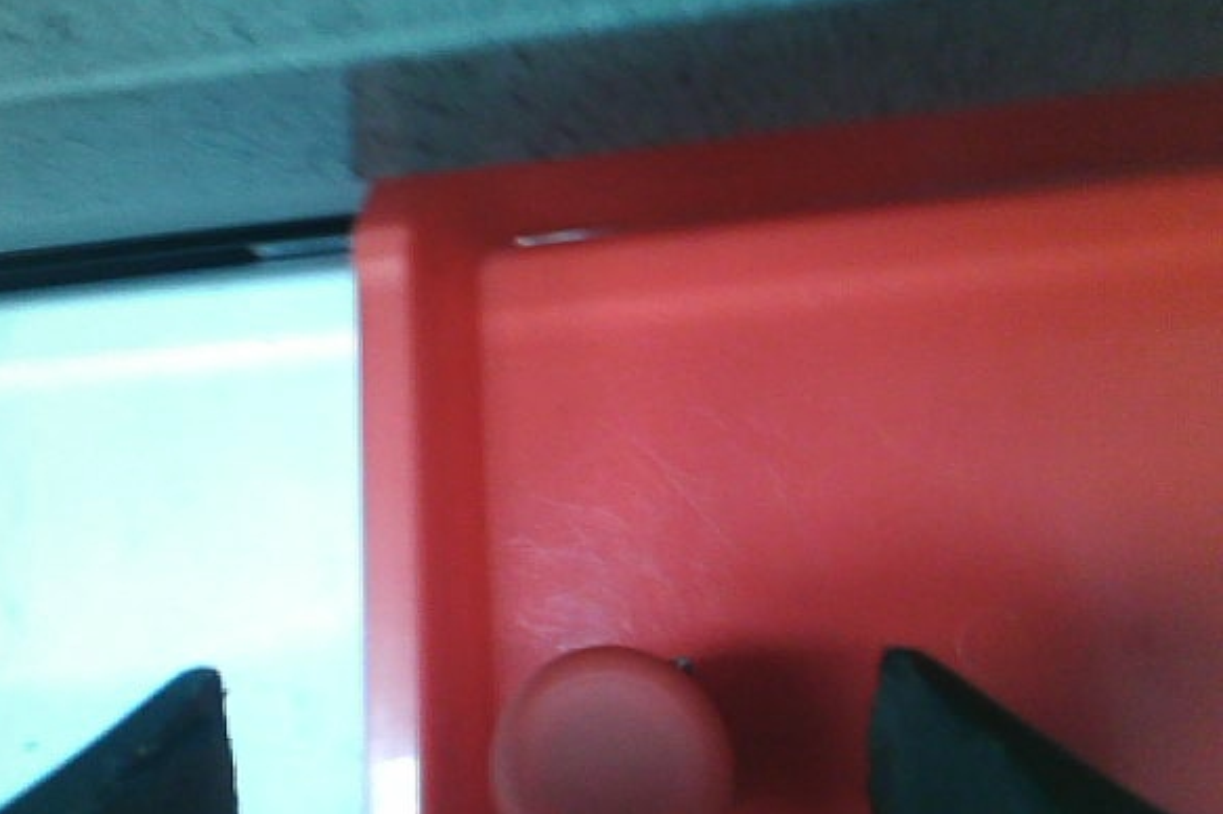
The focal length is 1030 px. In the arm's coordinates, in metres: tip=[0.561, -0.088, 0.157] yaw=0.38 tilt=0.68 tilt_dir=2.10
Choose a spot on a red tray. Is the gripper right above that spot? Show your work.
Red tray: at (768, 408)
Where the gripper would land: (605, 752)
Offset right in the image ≈ 0.036 m
Offset up in the image ≈ 0.078 m
Image right, in the arm's axes = (cos(yaw), sin(yaw)) = (cos(0.38), sin(0.38)) = (0.929, 0.371)
Image up, in the arm's axes = (-sin(yaw), cos(yaw)) = (-0.371, 0.929)
Move = offset right × image right + offset up × image up = 0.036 × (0.929, 0.371) + 0.078 × (-0.371, 0.929) = (0.005, 0.086) m
Target = tip + move = (0.561, -0.088) + (0.005, 0.086) = (0.566, -0.002) m
Distance to move = √(0.005² + 0.086²) = 0.086 m
Lined up (within 0.02 m)? 0.086 ≥ 0.02, so no
